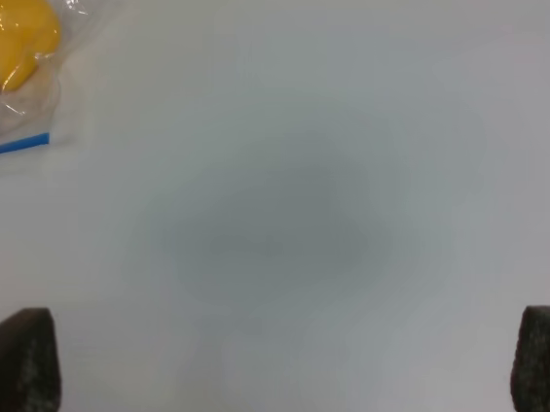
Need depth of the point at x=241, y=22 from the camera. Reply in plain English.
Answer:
Measured from the camera, the point at x=241, y=22 is 463 mm away.
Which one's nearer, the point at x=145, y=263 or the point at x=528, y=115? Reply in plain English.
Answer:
Looking at the point at x=145, y=263 and the point at x=528, y=115, the camera sits closer to the point at x=145, y=263.
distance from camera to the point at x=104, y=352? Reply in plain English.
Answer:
The distance between the lens and the point at x=104, y=352 is 334 mm.
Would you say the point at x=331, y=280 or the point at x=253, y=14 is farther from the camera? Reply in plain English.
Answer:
When the point at x=331, y=280 and the point at x=253, y=14 are compared by camera distance, the farther is the point at x=253, y=14.
